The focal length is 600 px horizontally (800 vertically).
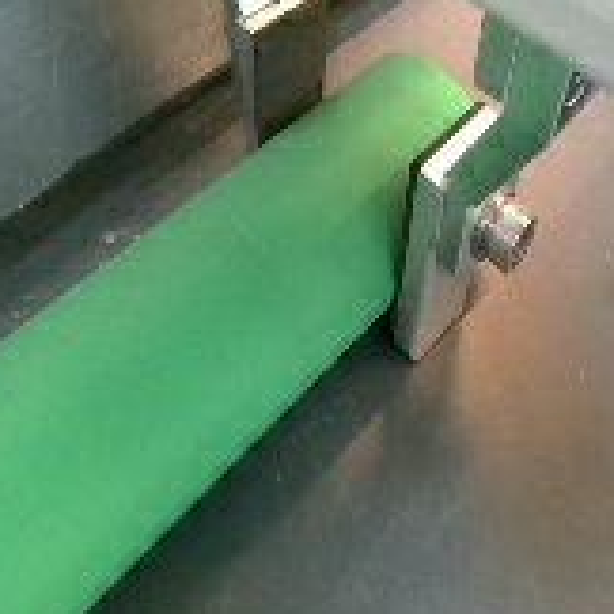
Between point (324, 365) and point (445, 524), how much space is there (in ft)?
0.12

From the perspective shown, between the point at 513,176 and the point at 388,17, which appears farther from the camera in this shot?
the point at 388,17

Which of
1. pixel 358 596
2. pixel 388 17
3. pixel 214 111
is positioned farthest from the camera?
pixel 388 17

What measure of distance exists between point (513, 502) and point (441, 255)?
41 mm

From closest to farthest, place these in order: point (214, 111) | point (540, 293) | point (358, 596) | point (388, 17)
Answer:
point (358, 596) → point (540, 293) → point (214, 111) → point (388, 17)

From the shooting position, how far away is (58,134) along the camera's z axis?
0.511 feet

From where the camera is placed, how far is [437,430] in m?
0.13

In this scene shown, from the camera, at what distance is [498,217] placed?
12.5 cm

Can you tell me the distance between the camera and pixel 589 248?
0.16 metres

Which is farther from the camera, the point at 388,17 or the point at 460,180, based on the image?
the point at 388,17

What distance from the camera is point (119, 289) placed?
0.12m

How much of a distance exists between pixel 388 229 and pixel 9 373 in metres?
0.08

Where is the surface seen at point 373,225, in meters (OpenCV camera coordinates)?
(0.015, -0.014, 0.135)

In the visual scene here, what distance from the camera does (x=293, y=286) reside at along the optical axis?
0.12 metres

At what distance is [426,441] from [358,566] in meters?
0.03

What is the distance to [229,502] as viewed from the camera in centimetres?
12.0

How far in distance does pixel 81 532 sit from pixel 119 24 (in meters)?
0.11

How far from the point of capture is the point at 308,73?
6.12 inches

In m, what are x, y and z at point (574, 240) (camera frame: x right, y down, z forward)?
(0.071, -0.013, 0.158)

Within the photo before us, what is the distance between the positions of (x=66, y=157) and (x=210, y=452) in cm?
7.8

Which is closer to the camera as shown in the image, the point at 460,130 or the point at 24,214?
the point at 460,130

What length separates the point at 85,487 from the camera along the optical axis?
0.336 feet

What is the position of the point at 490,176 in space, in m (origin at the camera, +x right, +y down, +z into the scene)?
(0.038, -0.020, 0.122)
